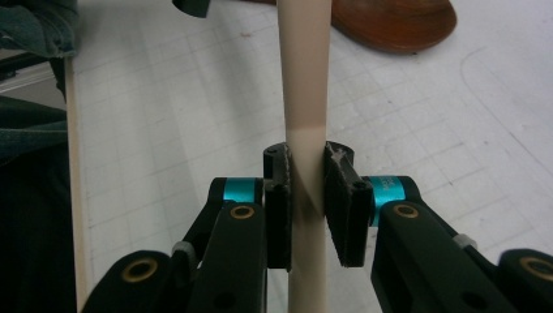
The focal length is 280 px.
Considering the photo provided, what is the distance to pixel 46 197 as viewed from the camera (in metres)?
0.235

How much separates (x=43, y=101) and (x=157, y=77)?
1132 millimetres

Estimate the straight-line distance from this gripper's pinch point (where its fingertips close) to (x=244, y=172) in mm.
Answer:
77

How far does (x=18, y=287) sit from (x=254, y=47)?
236mm

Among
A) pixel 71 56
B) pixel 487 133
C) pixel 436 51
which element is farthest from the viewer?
pixel 71 56

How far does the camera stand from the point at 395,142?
0.185 m

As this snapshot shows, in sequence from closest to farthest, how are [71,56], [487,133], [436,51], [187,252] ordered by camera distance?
[187,252] → [487,133] → [436,51] → [71,56]

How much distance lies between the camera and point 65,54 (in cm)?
23.7

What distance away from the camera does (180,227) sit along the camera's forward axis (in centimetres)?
17.0

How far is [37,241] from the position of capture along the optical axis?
20.5cm

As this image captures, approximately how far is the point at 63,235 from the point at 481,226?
0.944 ft

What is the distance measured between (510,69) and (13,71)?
154.3cm

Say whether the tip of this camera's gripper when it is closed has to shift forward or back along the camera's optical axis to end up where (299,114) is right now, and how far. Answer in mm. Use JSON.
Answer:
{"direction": "back", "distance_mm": 29}

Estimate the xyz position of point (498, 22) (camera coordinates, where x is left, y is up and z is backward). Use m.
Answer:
(-0.179, 0.107, -0.227)

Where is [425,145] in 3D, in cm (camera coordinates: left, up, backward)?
(-9.6, 0.7, -18.3)

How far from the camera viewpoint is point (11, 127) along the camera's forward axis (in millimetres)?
255

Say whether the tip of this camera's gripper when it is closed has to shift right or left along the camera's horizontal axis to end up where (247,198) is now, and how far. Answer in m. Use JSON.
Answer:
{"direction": "left", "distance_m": 0.017}

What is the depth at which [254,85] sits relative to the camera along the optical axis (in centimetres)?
21.5

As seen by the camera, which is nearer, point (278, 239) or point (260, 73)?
point (278, 239)

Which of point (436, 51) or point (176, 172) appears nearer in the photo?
point (176, 172)

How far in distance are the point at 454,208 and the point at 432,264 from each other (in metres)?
0.133

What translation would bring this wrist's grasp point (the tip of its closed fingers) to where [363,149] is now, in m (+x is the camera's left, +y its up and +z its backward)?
(-0.047, 0.011, -0.072)

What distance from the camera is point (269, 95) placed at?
0.689 ft

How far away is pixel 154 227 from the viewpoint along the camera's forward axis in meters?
0.171

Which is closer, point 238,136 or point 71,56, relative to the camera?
point 238,136

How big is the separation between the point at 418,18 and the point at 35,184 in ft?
1.138

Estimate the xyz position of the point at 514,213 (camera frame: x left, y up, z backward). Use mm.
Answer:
(-135, -33, -160)
